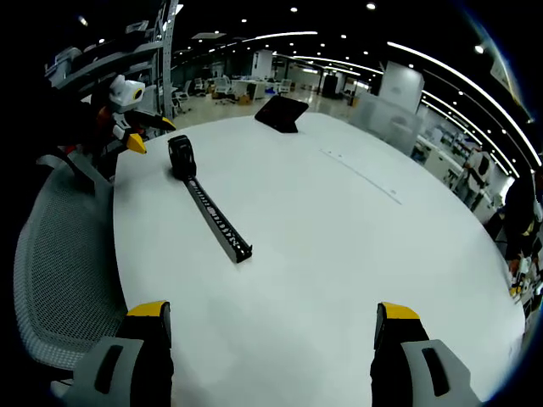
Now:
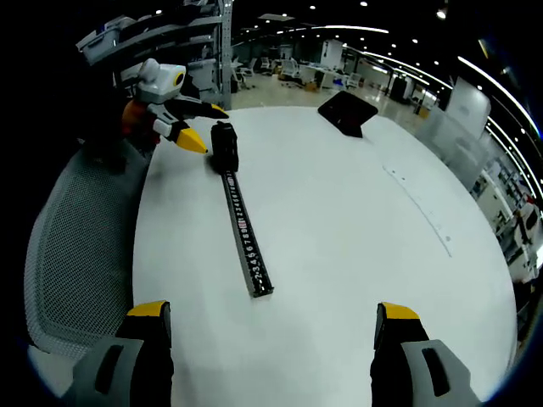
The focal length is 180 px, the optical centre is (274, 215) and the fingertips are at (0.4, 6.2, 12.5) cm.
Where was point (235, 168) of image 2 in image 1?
[194, 173]
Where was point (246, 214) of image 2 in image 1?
[213, 203]
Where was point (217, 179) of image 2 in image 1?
[180, 184]
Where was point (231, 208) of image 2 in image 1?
[198, 202]
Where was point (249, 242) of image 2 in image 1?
[223, 225]
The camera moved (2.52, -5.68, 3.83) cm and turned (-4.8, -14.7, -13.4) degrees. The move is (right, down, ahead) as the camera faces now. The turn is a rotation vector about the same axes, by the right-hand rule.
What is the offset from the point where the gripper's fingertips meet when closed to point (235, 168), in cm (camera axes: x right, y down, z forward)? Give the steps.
In image 1: (194, 173)
Lens distortion: too large to triangulate
Depth: about 32.9 cm
Right of the camera: about -7.5 cm
Down from the camera: about -9.0 cm
From the fingertips = (right, down, depth) - fingertips = (-7.5, -9.0, 32.9) - (0.4, 6.2, 12.5) = (-7.9, -15.2, 20.4) cm
Between the fingers? no
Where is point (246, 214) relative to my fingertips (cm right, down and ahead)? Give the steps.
In image 1: (213, 203)
Lens distortion: small
Corrected for the turn = (213, 203) rotated by (4.8, 14.7, 13.4) degrees = (266, 181)
Parallax in y = 181 - 214 = -33 px
Pixels from centre = 181 - 215 = -34 px
Depth = (focal length * move down - pixels from centre * move ahead) / parallax = (180 * (-5.68) - (-34) * 3.83) / (-33) = (-1022.4 - (-130.22)) / (-33) = -892.18 / (-33) = 27.0 cm
Right of the camera = (x - centre x) * depth / focal length = (246 - 274) * 27.0 / 180 = -4.2 cm
Down from the camera = (y - centre y) * depth / focal length = (214 - 215) * 27.0 / 180 = -0.1 cm
From the fingertips = (right, down, depth) - fingertips = (-4.2, -0.1, 27.0) - (0.4, 6.2, 12.5) = (-4.6, -6.3, 14.5) cm
Between the fingers? no
